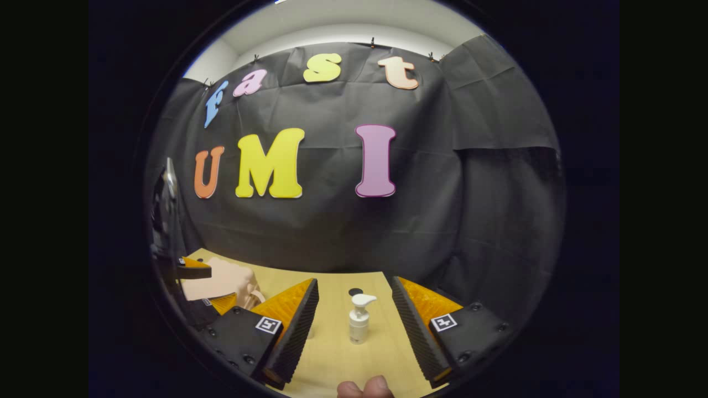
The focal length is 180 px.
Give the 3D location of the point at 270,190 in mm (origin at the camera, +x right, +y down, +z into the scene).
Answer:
(-358, -51, 653)

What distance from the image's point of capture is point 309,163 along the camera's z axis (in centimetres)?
64.6

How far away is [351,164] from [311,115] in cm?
31.4

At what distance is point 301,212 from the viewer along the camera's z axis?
0.66 m

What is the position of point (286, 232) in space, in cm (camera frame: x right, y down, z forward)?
(-28.9, 14.4, 66.5)

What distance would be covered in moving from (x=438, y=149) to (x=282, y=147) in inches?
27.46

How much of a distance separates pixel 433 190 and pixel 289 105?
80.1cm

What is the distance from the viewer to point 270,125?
0.65 meters

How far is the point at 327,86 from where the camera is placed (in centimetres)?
63.7

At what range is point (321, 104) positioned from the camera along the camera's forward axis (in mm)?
645

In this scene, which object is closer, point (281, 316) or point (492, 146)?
point (281, 316)

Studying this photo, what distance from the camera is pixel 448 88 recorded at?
70.5 cm

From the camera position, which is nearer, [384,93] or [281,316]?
[281,316]

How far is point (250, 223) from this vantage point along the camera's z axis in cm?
65.7

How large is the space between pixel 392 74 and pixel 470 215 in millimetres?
905

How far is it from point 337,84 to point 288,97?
0.795ft

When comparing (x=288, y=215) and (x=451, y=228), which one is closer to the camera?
(x=288, y=215)

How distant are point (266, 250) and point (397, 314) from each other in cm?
60.5

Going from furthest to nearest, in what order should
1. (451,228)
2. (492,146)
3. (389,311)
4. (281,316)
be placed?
(451,228), (492,146), (389,311), (281,316)

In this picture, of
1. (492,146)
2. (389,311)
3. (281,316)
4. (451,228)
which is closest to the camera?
(281,316)

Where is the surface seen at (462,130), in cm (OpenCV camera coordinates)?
(53.8, -41.3, 69.6)

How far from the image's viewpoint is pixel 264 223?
65.7cm

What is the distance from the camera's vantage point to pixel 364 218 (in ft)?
2.26
